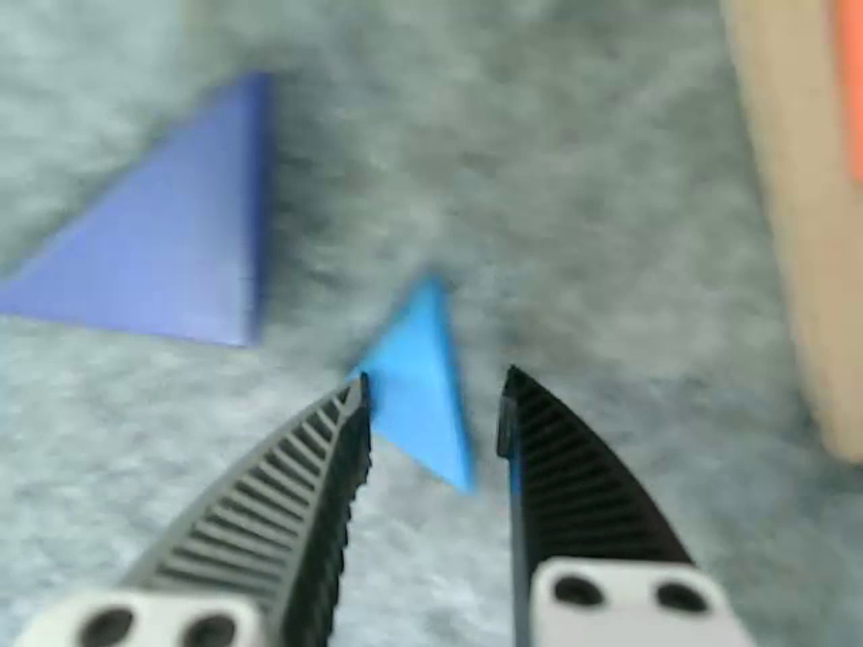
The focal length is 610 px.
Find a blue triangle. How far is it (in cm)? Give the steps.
Location: (411, 370)
Edge pixels: (373, 397), (457, 383)
Span in pixels = sqrt((457 - 373)**2 + (397 - 383)**2) = 85 px
True span ~ 1.7 cm
Distance from the camera = focal length * true span / span in pixels = 610 * 1.7 / 85 = 12.2 cm
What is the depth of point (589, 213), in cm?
10.8
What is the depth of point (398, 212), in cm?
10.6
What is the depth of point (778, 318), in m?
0.121
